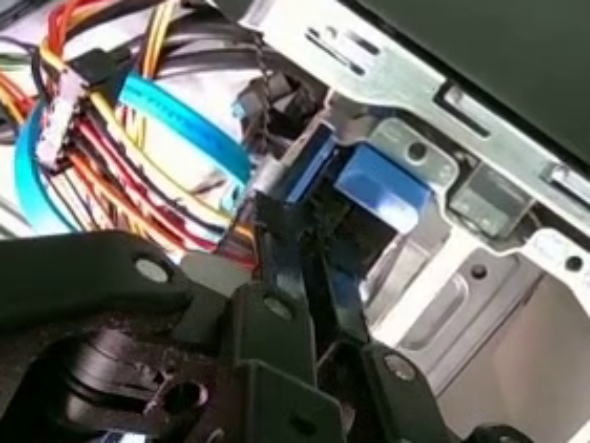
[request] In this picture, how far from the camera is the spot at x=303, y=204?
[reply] around 169 mm
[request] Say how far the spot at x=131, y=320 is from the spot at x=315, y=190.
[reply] around 70 mm
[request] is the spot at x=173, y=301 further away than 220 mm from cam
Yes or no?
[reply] no
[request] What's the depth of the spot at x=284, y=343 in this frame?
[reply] around 115 mm
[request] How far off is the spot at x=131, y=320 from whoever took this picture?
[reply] around 106 mm
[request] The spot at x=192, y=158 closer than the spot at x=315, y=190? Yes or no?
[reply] no
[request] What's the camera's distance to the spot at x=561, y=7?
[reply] around 136 mm
